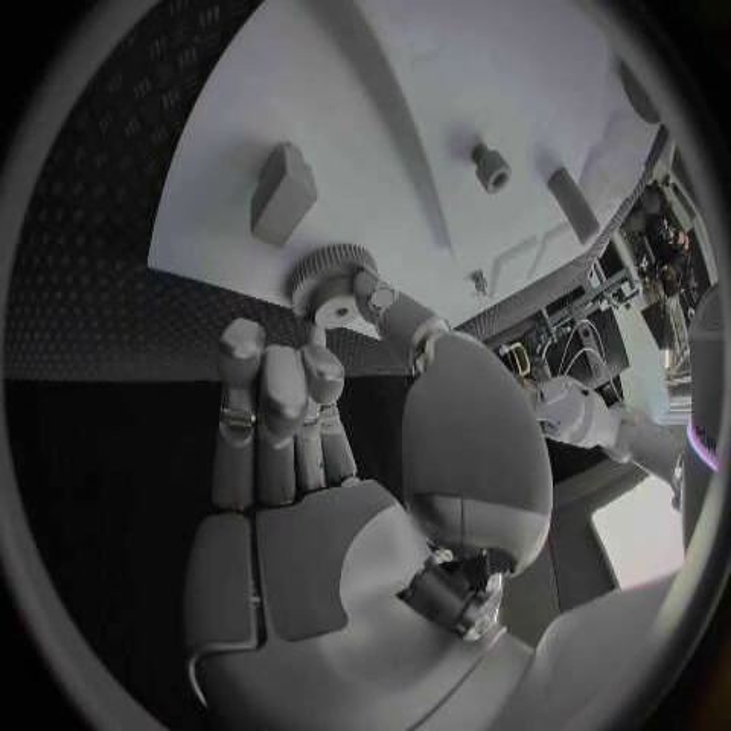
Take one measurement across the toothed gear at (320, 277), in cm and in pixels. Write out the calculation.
Real span ≈ 4.9 cm
Opposite edges: (291, 295), (365, 250)
Span in pixels = √((365 − 291)² + (295 − 250)²) = 87 px
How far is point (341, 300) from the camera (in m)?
0.117
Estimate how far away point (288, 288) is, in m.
0.129
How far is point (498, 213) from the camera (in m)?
0.110
